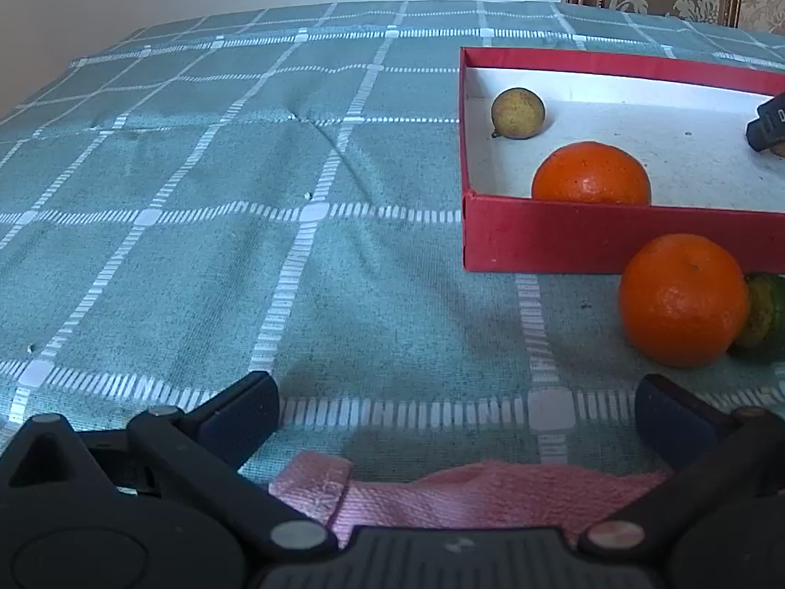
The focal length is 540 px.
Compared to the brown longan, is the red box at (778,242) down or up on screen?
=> down
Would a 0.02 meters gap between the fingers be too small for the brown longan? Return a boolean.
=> true
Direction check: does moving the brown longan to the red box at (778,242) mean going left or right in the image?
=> right
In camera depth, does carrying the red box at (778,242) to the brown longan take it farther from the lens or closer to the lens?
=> farther
